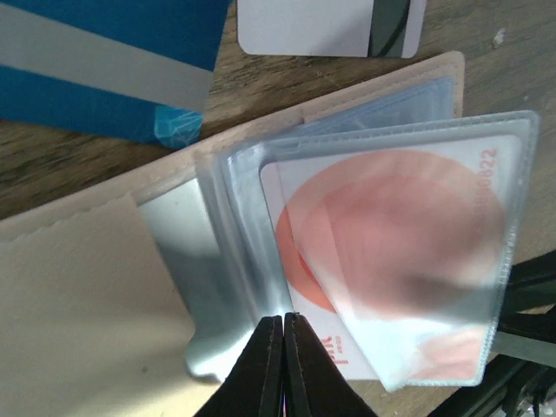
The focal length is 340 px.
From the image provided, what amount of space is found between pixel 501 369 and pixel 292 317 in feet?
0.906

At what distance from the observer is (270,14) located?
71 millimetres

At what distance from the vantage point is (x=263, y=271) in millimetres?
91

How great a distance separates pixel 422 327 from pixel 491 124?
60 mm

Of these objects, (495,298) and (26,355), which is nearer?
(26,355)

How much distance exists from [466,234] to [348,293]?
0.032 m

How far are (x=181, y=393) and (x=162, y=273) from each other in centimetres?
3.8

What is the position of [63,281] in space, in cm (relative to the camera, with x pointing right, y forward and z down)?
(-4.2, 6.4, 1.3)

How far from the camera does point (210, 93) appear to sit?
72mm

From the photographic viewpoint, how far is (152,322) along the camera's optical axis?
0.077m

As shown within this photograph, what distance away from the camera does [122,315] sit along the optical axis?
72mm

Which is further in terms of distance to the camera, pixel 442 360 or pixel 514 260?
pixel 514 260

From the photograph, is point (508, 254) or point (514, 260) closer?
point (508, 254)

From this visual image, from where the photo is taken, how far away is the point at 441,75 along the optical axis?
10.2 centimetres

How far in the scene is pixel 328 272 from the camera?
0.087 m

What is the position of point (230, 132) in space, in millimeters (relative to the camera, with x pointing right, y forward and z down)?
(-11, 76, -18)

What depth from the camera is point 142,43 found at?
0.201 ft
